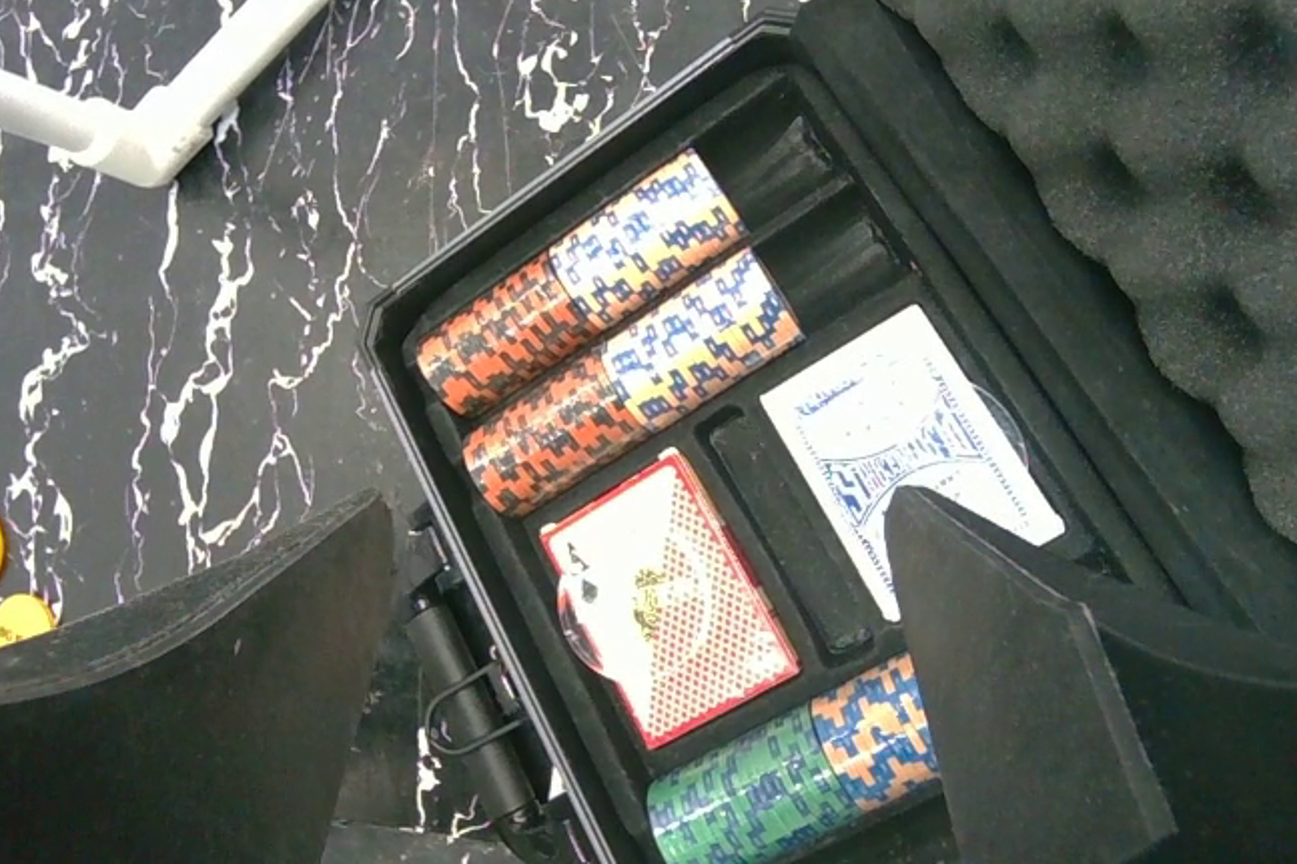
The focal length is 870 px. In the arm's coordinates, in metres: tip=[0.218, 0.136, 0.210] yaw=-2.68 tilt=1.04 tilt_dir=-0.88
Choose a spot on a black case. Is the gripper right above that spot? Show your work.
Black case: pixel (403, 331)
Going straight down, the gripper lands at: (815, 502)
Offset right in the image ≈ -0.162 m
Offset up in the image ≈ 0.071 m
Image right, in the arm's axes = (cos(yaw), sin(yaw)) = (cos(-2.68), sin(-2.68)) = (-0.895, -0.445)
Image up, in the arm's axes = (-sin(yaw), cos(yaw)) = (0.445, -0.895)
Move = offset right × image right + offset up × image up = -0.162 × (-0.895, -0.445) + 0.071 × (0.445, -0.895) = (0.177, 0.009) m
New position = tip + move = (0.218, 0.136) + (0.177, 0.009) = (0.395, 0.145) m
Length of the move = √(0.177² + 0.009²) = 0.177 m
Lined up (within 0.02 m)? 0.177 ≥ 0.02, so no
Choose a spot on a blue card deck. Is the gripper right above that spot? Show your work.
Blue card deck: pixel (895, 444)
Going straight down, the gripper lands at: (815, 502)
Offset right in the image ≈ 0.028 m
Offset up in the image ≈ 0.021 m
Image right, in the arm's axes = (cos(yaw), sin(yaw)) = (cos(-2.68), sin(-2.68)) = (-0.895, -0.445)
Image up, in the arm's axes = (-sin(yaw), cos(yaw)) = (0.445, -0.895)
Move = offset right × image right + offset up × image up = 0.028 × (-0.895, -0.445) + 0.021 × (0.445, -0.895) = (-0.016, -0.031) m
New position = tip + move = (0.218, 0.136) + (-0.016, -0.031) = (0.202, 0.105) m
Length of the move = √((-0.016)² + (-0.031)²) = 0.035 m
Lined up (within 0.02 m)? 0.035 ≥ 0.02, so no
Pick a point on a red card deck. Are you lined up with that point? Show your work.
Red card deck: pixel (674, 592)
Going straight down, the gripper lands at: (815, 502)
Offset right in the image ≈ -0.052 m
Offset up in the image ≈ -0.032 m
Image right, in the arm's axes = (cos(yaw), sin(yaw)) = (cos(-2.68), sin(-2.68)) = (-0.895, -0.445)
Image up, in the arm's axes = (-sin(yaw), cos(yaw)) = (0.445, -0.895)
Move = offset right × image right + offset up × image up = -0.052 × (-0.895, -0.445) + (-0.032) × (0.445, -0.895) = (0.032, 0.052) m
New position = tip + move = (0.218, 0.136) + (0.032, 0.052) = (0.250, 0.188) m
Length of the move = √(0.032² + 0.052²) = 0.061 m
Lined up (within 0.02 m)? 0.061 ≥ 0.02, so no
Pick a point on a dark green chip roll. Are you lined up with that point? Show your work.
Dark green chip roll: pixel (764, 774)
Going straight down, the gripper lands at: (815, 502)
Offset right in the image ≈ -0.016 m
Offset up in the image ≈ -0.089 m
Image right, in the arm's axes = (cos(yaw), sin(yaw)) = (cos(-2.68), sin(-2.68)) = (-0.895, -0.445)
Image up, in the arm's axes = (-sin(yaw), cos(yaw)) = (0.445, -0.895)
Move = offset right × image right + offset up × image up = -0.016 × (-0.895, -0.445) + (-0.089) × (0.445, -0.895) = (-0.025, 0.087) m
New position = tip + move = (0.218, 0.136) + (-0.025, 0.087) = (0.193, 0.223) m
Length of the move = √((-0.025)² + 0.087²) = 0.091 m
Lined up (within 0.02 m)? 0.091 ≥ 0.02, so no
